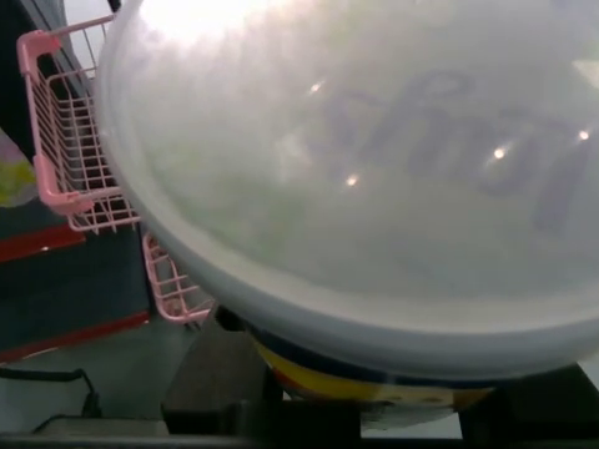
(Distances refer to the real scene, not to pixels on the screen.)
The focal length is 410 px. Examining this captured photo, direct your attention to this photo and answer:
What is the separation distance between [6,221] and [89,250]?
404 mm

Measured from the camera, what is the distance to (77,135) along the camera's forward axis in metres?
0.655

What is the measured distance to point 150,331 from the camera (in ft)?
3.827

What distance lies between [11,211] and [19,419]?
0.648m

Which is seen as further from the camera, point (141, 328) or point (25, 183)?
point (141, 328)

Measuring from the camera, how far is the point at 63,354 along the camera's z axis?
1.123 meters

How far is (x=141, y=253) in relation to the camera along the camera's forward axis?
1.121m

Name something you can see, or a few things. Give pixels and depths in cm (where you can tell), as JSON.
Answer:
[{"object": "pink cart", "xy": [66, 149], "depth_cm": 61.6}, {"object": "chips can", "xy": [403, 187]}]

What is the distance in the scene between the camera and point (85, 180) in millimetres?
645

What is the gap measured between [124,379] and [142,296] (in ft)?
0.809

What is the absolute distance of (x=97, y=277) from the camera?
1089mm

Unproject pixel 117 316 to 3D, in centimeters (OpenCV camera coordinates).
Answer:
(-45.5, 23.1, 105.9)

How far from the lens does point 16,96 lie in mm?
634

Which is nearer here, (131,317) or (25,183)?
(25,183)

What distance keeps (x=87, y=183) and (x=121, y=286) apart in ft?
1.672

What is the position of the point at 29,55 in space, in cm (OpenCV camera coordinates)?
(-38.4, -24.2, 60.8)

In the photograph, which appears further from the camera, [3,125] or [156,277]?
[156,277]

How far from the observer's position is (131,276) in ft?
3.596
